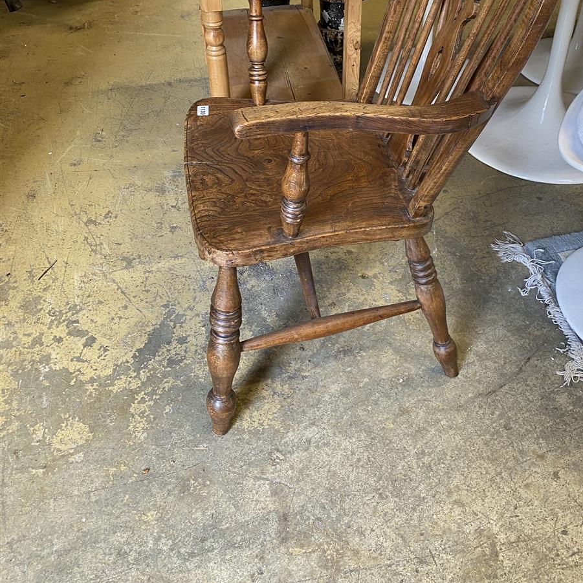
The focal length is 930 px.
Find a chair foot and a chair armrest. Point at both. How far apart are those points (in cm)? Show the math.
Chair foot: at (224, 349), depth ≈ 171.7 cm
Chair armrest: at (362, 118), depth ≈ 147.4 cm
Difference across the image ≈ 48.2 cm
Depth difference = 171.7 - 147.4 = 24.3 cm
Total distance = sqrt(difference across the image^2 + depth difference^2) = sqrt(48.2^2 + 24.3^2) = 54.0 cm
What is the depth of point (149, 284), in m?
2.16
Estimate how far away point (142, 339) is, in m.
2.02
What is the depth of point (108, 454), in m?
1.80
